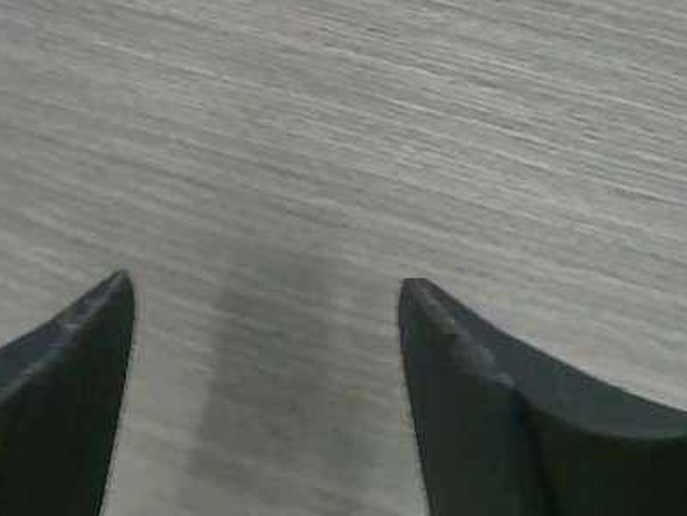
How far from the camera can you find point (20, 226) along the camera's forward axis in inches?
7.72

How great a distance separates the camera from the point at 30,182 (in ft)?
0.653

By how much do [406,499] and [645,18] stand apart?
16.3 centimetres

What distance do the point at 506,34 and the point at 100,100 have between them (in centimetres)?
12.9

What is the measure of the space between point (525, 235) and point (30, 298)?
144 millimetres

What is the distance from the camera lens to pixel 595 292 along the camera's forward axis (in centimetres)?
19.9

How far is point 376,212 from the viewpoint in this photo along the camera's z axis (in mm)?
202

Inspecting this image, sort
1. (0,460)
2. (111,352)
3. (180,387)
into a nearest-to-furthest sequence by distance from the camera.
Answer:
1. (0,460)
2. (111,352)
3. (180,387)

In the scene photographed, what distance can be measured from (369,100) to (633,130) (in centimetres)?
8.0

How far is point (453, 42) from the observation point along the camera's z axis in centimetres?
21.4

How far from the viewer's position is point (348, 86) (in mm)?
210

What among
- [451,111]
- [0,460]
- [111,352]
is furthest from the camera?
[451,111]

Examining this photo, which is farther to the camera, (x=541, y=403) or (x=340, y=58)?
(x=340, y=58)

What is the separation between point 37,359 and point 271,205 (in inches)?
4.40

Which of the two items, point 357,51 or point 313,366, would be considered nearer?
point 313,366

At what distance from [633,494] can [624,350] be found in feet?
0.481

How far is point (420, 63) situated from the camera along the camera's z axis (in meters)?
0.212

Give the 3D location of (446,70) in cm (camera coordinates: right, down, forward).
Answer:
(3.2, -5.8, 21.2)

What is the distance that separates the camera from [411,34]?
21.4 centimetres

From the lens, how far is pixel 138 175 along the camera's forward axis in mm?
201

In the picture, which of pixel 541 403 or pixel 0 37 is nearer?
pixel 541 403

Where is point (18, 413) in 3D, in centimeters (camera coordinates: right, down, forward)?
(-4.0, 1.9, 8.2)

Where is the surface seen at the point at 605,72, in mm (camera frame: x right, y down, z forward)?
(81, -57, 214)
